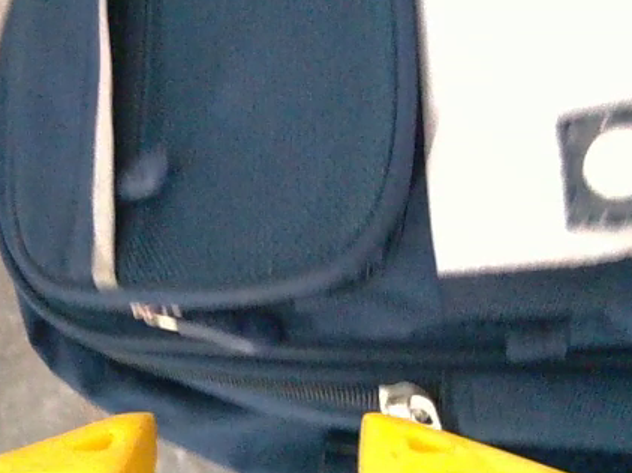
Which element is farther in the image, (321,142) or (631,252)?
(321,142)

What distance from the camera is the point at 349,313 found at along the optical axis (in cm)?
16.3

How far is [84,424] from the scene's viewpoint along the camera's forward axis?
0.317 metres

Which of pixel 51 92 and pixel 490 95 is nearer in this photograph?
pixel 490 95

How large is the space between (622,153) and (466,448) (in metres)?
0.081

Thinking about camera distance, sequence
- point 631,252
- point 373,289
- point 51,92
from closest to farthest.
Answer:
point 631,252 → point 373,289 → point 51,92

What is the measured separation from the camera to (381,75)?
0.528ft

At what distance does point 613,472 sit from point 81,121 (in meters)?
0.197

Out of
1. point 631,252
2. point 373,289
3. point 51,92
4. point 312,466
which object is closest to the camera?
point 631,252

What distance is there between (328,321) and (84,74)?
0.135 meters

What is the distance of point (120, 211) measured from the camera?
0.191m

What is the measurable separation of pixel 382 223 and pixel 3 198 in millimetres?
161

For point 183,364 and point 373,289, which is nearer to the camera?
point 373,289

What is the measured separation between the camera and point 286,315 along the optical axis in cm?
17.1

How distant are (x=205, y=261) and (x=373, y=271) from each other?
0.050 meters

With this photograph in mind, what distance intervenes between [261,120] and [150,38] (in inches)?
2.60

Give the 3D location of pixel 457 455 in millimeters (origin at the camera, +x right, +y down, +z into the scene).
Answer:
(18, 28, 77)

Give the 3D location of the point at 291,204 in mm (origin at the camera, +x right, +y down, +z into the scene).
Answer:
(-7, -9, 165)

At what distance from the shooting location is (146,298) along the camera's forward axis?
174 millimetres

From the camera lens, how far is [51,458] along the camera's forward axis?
72 mm

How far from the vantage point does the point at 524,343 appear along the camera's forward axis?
145mm

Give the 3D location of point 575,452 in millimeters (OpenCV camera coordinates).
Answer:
(63, 53, 151)

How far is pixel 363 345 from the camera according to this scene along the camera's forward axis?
165 millimetres
